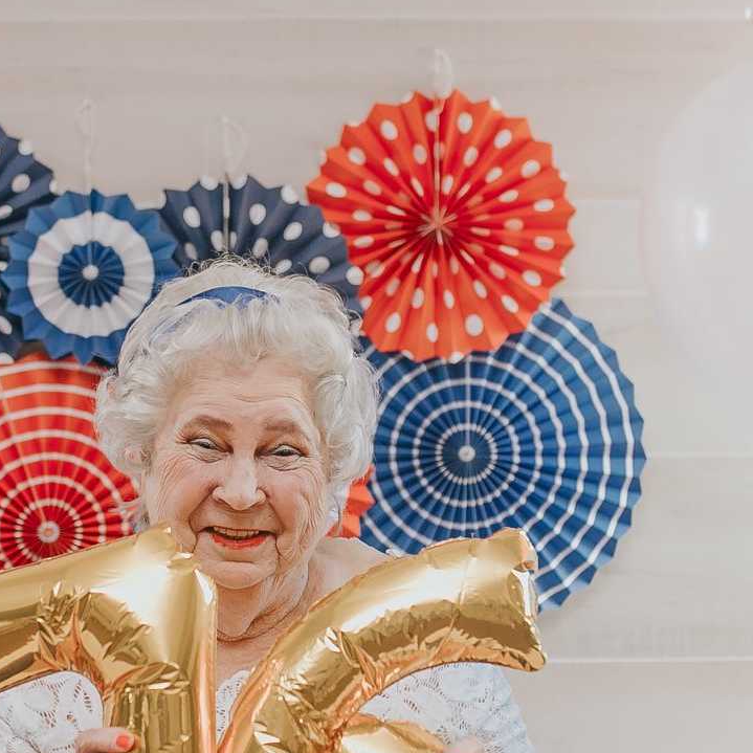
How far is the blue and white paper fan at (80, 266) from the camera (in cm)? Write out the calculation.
Opposite edges: (5, 271), (178, 271)
True span ≈ 24.0 cm
Span in pixels = 178 - 5 = 173 px
Focal length ≈ 1570 px
Depth = focal length × true span / span in pixels = 1570 × 24.0 / 173 = 217.8 cm
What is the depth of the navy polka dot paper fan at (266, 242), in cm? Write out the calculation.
Opposite edges: (160, 215), (356, 269)
True span ≈ 28.4 cm
Span in pixels = √((356 - 160)² + (269 - 215)²) = 203 px
Depth = focal length × true span / span in pixels = 1570 × 28.4 / 203 = 219.6 cm
